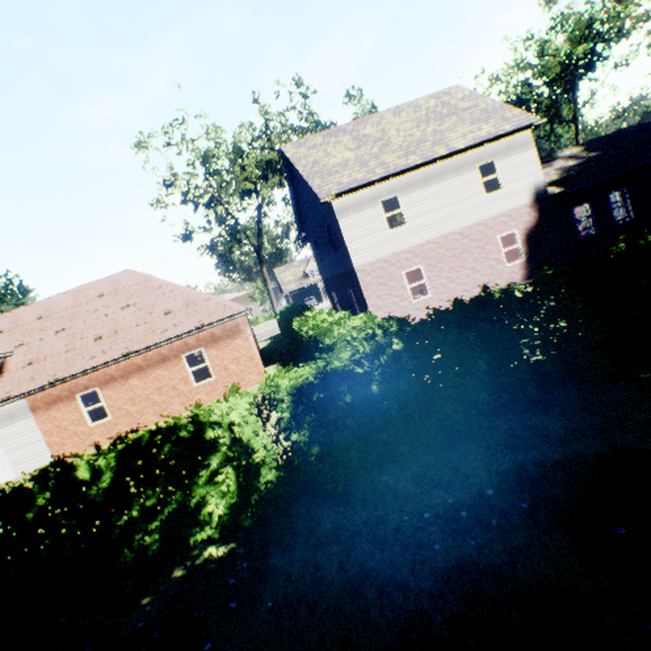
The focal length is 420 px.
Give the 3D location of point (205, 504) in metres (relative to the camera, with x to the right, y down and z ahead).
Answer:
(-1.94, 2.89, 6.57)

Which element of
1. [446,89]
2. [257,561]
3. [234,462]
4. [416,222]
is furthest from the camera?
[446,89]

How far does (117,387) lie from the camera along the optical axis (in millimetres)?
18507

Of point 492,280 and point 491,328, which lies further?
point 492,280

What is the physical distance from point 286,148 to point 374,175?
21.6 ft

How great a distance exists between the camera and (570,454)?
6.15 m

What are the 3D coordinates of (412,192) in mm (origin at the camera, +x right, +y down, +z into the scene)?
(4056, -6236, 20215)

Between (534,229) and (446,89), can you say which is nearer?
(534,229)

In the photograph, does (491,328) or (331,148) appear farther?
(331,148)

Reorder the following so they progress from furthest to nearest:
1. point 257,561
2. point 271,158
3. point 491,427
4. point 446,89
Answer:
point 271,158, point 446,89, point 491,427, point 257,561

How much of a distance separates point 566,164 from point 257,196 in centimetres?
2378

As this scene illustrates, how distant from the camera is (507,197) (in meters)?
21.0

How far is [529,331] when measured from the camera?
7.89 m

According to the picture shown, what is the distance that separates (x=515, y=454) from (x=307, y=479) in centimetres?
349

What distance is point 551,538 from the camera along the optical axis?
4.74 m

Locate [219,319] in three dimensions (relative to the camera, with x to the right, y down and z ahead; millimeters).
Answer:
(-4815, -262, 18837)

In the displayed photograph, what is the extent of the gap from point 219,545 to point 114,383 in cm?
1410

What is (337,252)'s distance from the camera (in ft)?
73.0

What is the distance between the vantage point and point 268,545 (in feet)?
20.9

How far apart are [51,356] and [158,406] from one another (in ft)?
18.5

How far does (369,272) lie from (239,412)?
47.0 ft

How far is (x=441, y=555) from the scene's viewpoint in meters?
5.01

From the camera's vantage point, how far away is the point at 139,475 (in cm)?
621
